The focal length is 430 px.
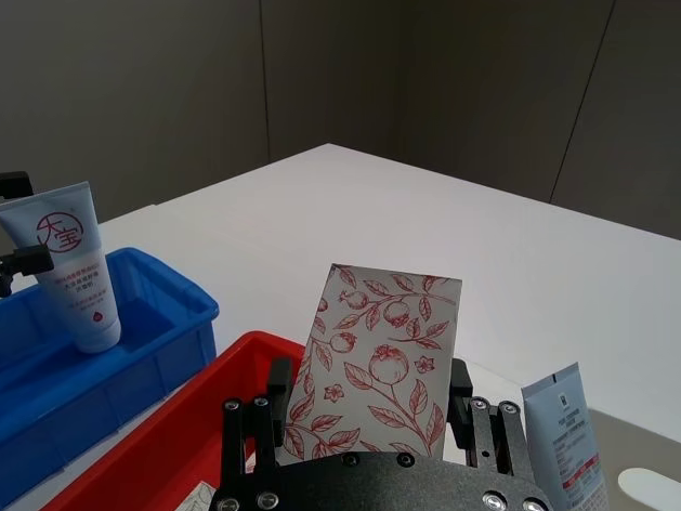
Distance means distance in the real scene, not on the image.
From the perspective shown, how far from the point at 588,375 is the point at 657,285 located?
237mm

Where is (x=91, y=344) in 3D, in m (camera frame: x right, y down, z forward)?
(-0.269, 0.097, 0.457)

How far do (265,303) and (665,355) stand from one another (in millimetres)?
503

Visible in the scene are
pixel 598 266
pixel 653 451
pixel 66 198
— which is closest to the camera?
pixel 653 451

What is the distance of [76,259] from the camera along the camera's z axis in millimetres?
405

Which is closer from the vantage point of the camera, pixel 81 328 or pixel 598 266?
pixel 81 328

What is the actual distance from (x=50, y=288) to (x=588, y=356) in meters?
0.596

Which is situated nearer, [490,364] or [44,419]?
[44,419]

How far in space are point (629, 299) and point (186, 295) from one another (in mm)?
589

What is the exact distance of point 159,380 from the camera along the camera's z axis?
16.35 inches

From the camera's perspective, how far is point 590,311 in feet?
1.879

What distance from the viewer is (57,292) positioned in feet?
1.343

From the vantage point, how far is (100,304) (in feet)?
1.449

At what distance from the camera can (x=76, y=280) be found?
1.352ft

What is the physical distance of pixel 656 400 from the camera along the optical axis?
464 millimetres

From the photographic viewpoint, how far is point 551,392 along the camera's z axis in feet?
0.820

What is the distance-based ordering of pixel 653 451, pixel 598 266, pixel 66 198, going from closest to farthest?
pixel 653 451 → pixel 66 198 → pixel 598 266

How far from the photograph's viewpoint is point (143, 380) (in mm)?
399

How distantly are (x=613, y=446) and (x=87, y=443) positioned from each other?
0.425 m

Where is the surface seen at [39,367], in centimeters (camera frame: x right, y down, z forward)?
(-32.2, 12.0, 45.1)

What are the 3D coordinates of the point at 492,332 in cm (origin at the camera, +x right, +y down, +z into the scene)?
(19.2, 9.8, 53.4)

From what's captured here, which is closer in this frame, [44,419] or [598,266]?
[44,419]

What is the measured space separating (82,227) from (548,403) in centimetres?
41.4
